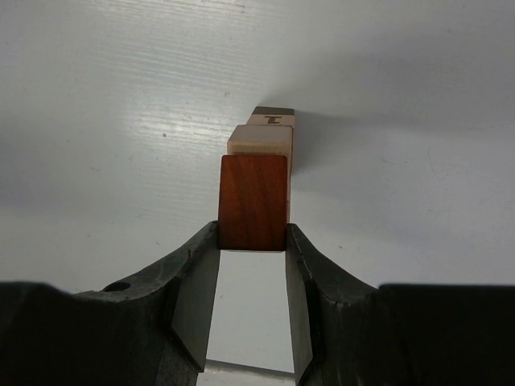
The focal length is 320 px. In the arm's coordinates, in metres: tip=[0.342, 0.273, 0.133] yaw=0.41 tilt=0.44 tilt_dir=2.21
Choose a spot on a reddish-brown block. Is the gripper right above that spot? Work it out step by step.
Reddish-brown block: at (252, 202)
Going straight down, the gripper lands at: (252, 230)
Offset right in the picture: about 0.001 m
Offset up in the picture: about 0.017 m
Picture right, in the arm's axes = (cos(yaw), sin(yaw)) = (cos(0.41), sin(0.41)) = (0.917, 0.399)
Picture up, in the arm's axes = (-sin(yaw), cos(yaw)) = (-0.399, 0.917)
Move = offset right * picture right + offset up * picture up = 0.001 * (0.917, 0.399) + 0.017 * (-0.399, 0.917) = (-0.006, 0.016) m
Goal = tip + move = (0.342, 0.273) + (-0.006, 0.016) = (0.336, 0.289) m
Length of the move = sqrt((-0.006)^2 + 0.016^2) = 0.017 m
Lined up (within 0.02 m)? 0.017 < 0.02, so yes
